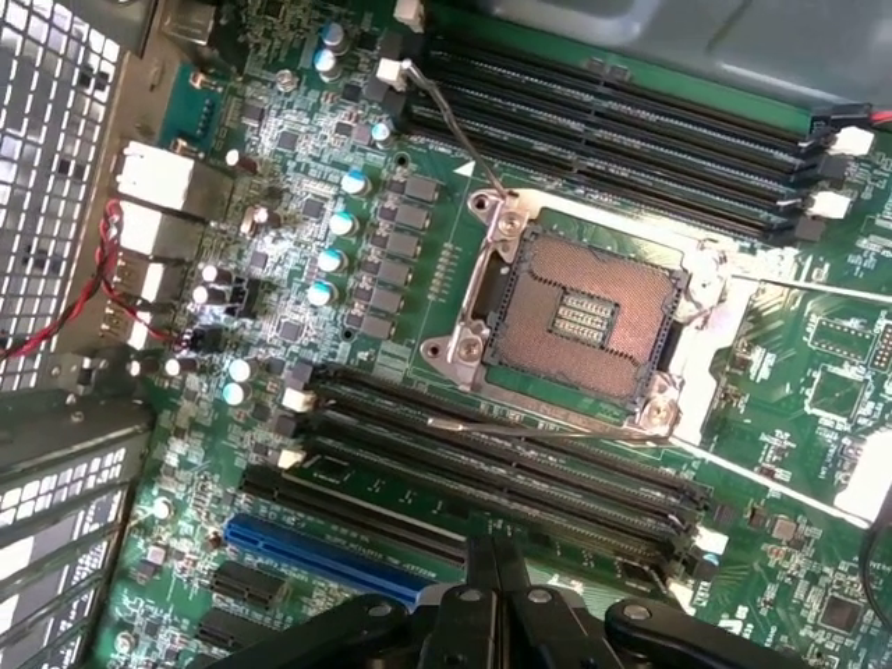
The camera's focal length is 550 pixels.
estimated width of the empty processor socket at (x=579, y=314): 5.9 centimetres
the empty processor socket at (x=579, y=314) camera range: 19.7 centimetres
